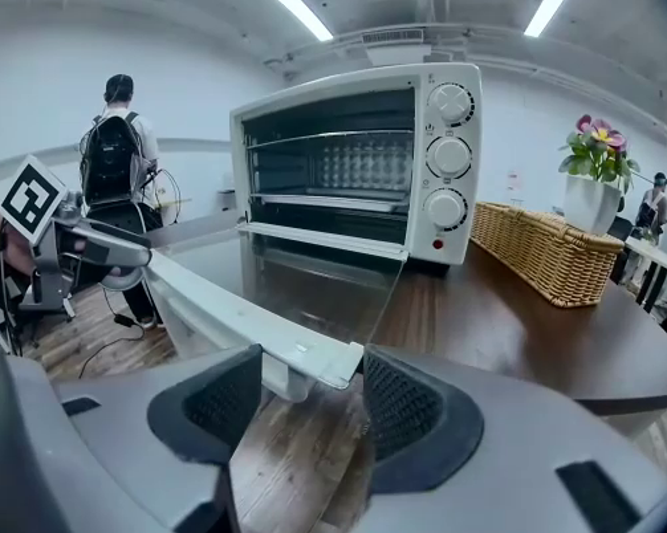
The spot at (458, 318) and the toaster oven located at (354, 166): which is further from the camera? The toaster oven located at (354, 166)
Looking at this photo, what's the depth of the spot at (170, 166)? 183.8 cm
Depth estimate for the spot at (210, 179), please. 242.7 cm
Can you tell how far the spot at (468, 204) is from the camera? 21.0 cm
Report the depth value at the spot at (303, 224). 35.5 cm
How far is the spot at (291, 199) from where the picture was taken? 34.8 cm
Could you tell me how far apart the toaster oven located at (354, 166) and the spot at (324, 247) really are? 27.1 cm
